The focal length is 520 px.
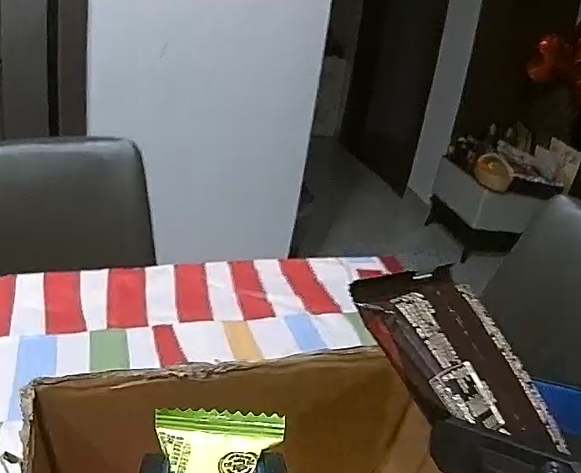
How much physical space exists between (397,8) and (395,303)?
10.357ft

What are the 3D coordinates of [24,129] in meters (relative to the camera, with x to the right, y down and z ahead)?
(-0.737, -0.336, 1.313)

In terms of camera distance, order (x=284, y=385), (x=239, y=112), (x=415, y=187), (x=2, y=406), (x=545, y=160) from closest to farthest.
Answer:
(x=284, y=385)
(x=2, y=406)
(x=239, y=112)
(x=545, y=160)
(x=415, y=187)

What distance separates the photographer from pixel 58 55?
42.89 inches

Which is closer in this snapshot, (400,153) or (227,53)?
(227,53)

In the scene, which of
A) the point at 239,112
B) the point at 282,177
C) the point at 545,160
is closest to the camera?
the point at 239,112

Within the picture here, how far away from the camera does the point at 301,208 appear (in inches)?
79.66

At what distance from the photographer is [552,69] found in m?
2.263

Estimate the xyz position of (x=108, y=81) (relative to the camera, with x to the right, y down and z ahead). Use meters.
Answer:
(-0.425, -0.393, 1.164)

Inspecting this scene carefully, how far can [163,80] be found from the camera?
1.213 m

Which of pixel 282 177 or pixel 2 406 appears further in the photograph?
pixel 282 177

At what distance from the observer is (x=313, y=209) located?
257.5cm

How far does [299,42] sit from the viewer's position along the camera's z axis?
1280 millimetres

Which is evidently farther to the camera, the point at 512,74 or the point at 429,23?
the point at 429,23

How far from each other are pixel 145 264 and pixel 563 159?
2461 millimetres

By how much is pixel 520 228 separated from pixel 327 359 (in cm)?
240.9

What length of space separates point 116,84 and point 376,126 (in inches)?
91.61

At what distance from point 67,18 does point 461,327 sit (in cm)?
116.9

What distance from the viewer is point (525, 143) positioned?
249.2 centimetres

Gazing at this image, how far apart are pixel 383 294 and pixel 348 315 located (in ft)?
1.220

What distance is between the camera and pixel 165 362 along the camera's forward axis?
0.451 m

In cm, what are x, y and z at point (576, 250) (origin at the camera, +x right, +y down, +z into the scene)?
(46.0, 0.1, 73.6)

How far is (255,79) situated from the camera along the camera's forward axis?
4.241 ft
